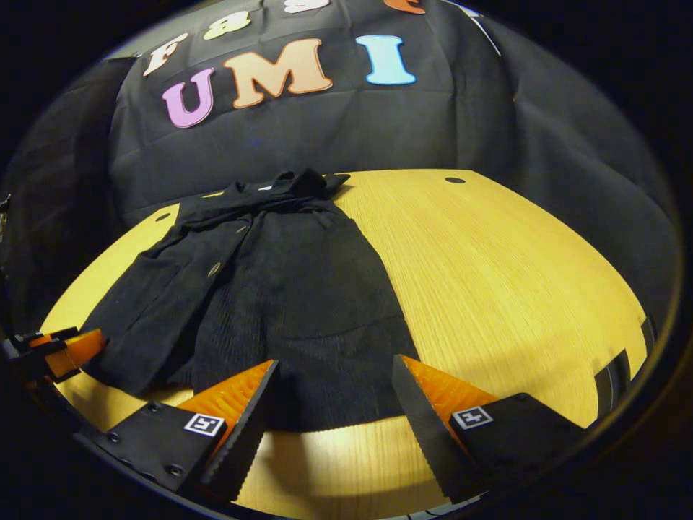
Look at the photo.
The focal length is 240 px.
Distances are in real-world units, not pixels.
how far point [278, 144] from point [199, 245]
Reply in plain English. Answer: A string stretched from point [278, 144] to point [199, 245] would measure 590mm.
Please tell me the depth of point [285, 241] as seen from the camera. Reply in plain English. Answer: The distance between the lens and point [285, 241] is 294mm.
Need to know if point [299, 373] is further from the camera than point [190, 180]. True or false? Answer: false
Does point [199, 245] appear deeper in the image than point [278, 144]? True or false? Answer: false
What's the range from the camera to point [354, 351]? Reply in plain English. Answer: The estimated depth of point [354, 351] from the camera is 157mm.
What depth does the camera see point [208, 297] at? Reply in plain English. Answer: Point [208, 297] has a depth from the camera of 199mm.
